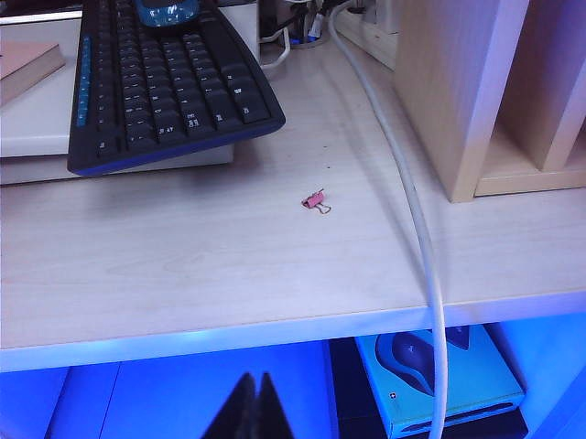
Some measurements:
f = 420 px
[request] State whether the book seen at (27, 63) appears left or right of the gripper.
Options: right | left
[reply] left
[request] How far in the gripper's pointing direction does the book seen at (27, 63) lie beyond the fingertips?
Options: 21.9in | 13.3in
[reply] 13.3in
